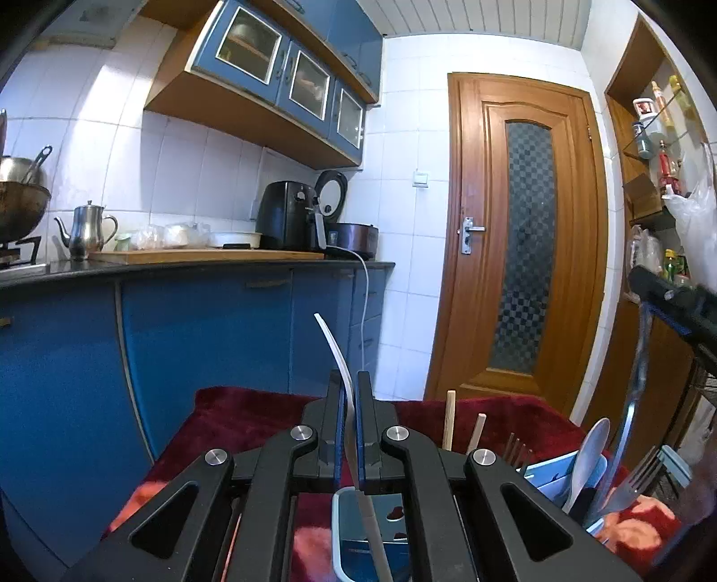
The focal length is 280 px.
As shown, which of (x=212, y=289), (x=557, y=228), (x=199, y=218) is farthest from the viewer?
(x=557, y=228)

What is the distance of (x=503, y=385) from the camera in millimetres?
1208

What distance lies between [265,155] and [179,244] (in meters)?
0.73

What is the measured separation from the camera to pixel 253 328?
2.058 feet

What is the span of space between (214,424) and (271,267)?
421 mm

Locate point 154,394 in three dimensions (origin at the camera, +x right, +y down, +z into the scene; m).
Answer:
(-0.363, 0.161, 0.393)

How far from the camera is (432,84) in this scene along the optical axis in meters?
1.14

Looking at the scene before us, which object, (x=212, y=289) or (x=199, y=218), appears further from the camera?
(x=199, y=218)

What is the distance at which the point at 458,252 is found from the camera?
1.24 metres

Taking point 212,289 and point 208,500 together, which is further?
point 212,289

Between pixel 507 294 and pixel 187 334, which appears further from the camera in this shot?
pixel 507 294

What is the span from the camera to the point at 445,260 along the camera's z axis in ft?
4.18

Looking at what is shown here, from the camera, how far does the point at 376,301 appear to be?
1.35 metres

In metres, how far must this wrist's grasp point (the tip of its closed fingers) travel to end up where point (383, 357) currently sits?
1.40

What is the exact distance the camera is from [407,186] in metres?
1.32

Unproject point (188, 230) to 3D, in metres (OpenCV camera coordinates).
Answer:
(-0.491, -0.228, 0.705)

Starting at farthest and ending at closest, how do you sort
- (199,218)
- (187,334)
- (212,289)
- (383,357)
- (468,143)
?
(383,357) → (468,143) → (199,218) → (212,289) → (187,334)

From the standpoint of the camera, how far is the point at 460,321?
127.1 cm

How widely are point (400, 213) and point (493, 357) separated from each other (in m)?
0.86

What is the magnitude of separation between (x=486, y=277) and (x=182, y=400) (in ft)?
4.14

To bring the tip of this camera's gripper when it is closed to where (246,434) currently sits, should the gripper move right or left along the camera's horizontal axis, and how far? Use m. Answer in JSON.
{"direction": "left", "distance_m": 0.128}

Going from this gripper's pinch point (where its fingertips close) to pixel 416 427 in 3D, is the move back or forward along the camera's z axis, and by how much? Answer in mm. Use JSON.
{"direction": "forward", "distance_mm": 213}

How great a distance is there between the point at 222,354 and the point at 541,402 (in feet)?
2.12

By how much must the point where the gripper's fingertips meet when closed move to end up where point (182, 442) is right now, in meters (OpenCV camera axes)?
(-0.195, 0.122, 0.115)

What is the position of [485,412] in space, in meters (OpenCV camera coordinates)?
(0.210, 0.168, 0.378)

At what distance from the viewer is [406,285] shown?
54.94 inches

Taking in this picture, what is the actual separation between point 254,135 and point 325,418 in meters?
1.24
